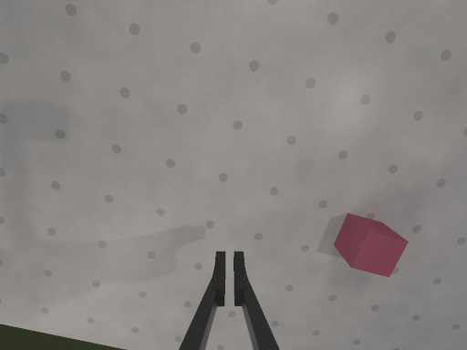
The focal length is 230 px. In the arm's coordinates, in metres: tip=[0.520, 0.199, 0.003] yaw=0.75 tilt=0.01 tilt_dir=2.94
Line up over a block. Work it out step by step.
Block: at (369, 245)
Spot straight below the gripper: (230, 222)
Gap right in the picture ≈ 0.125 m
Gap up in the picture ≈ -0.003 m
Picture right, in the arm's axes = (cos(yaw), sin(yaw)) = (cos(0.75), sin(0.75)) = (0.732, 0.682)
Picture up, in the arm's axes = (-sin(yaw), cos(yaw)) = (-0.682, 0.732)
Move = gap right × picture right + gap up × picture up = 0.125 × (0.732, 0.682) + (-0.003) × (-0.682, 0.732) = (0.094, 0.083) m
Goal = tip + move = (0.520, 0.199) + (0.094, 0.083) = (0.614, 0.282) m
Length of the move = √(0.094² + 0.083²) = 0.125 m
Lined up to begin with (within 0.02 m)? 0.125 ≥ 0.02, so no
